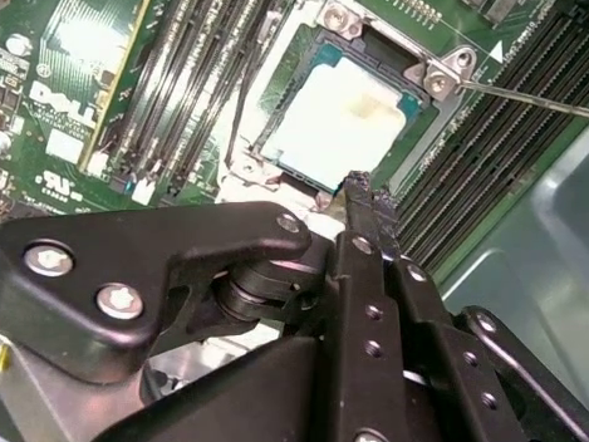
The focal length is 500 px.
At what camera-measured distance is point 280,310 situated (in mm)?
113

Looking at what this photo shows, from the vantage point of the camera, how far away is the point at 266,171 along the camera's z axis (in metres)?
0.216

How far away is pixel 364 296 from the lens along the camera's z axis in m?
0.096

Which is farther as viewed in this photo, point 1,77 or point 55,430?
point 1,77

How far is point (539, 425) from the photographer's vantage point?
0.097m

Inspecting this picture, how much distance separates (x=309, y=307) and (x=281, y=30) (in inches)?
4.60

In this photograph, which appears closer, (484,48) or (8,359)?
(8,359)

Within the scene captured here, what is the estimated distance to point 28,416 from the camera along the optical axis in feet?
0.224

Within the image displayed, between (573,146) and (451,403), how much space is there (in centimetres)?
17.1

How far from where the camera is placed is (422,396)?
0.087 m

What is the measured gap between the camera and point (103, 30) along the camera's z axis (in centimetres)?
19.2

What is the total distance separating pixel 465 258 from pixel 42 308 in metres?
0.210

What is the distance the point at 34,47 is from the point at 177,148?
0.209 ft

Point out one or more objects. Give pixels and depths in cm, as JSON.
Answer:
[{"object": "thin metal locking lever", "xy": [540, 99], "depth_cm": 14.8}, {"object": "cpu", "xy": [333, 119], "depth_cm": 19.8}]

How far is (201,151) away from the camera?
0.215 metres

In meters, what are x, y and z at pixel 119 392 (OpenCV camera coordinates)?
(-0.025, 0.024, 0.070)

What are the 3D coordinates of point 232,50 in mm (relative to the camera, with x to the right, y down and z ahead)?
(-23, -64, 192)

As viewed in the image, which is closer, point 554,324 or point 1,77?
point 554,324
